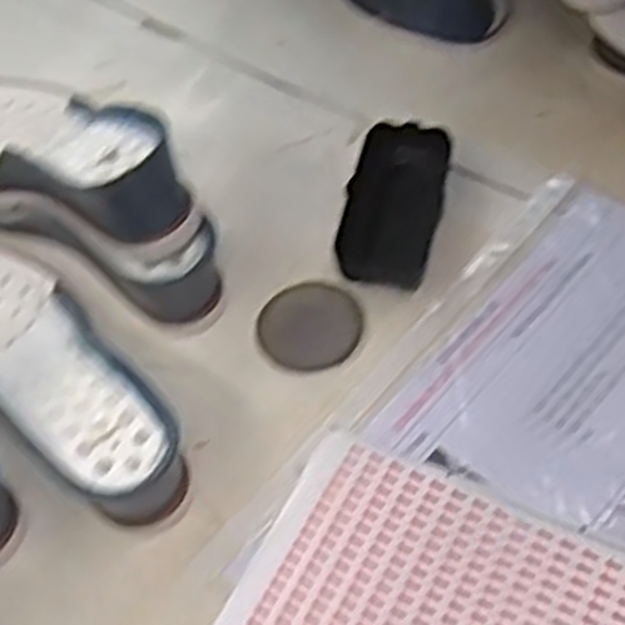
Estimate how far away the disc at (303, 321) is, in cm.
54.0
